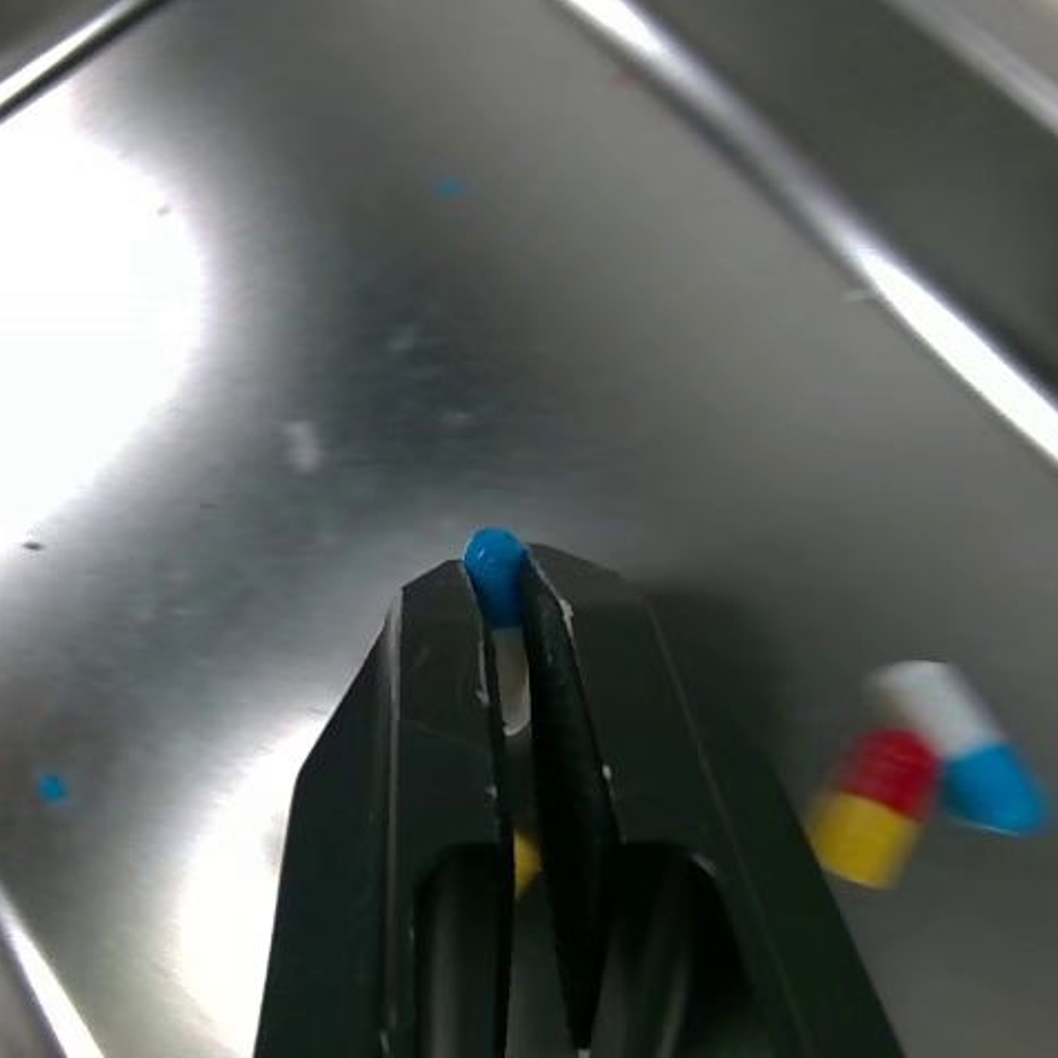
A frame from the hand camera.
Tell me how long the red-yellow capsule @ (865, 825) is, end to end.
21 mm

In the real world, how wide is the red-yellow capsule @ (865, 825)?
11 mm

